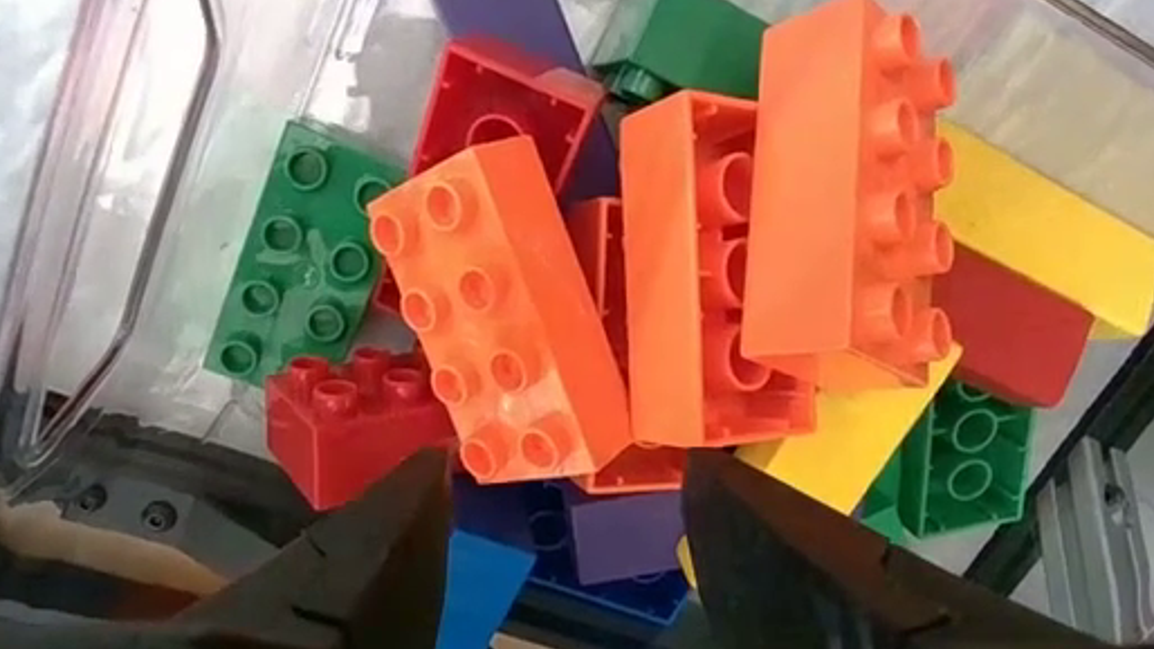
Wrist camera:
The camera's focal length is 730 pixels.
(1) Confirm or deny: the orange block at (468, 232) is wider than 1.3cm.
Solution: Yes
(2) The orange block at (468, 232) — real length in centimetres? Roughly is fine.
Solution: 6
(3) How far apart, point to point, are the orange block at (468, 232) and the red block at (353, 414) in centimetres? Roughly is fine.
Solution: 5
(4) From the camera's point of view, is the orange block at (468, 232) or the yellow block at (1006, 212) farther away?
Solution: yellow block
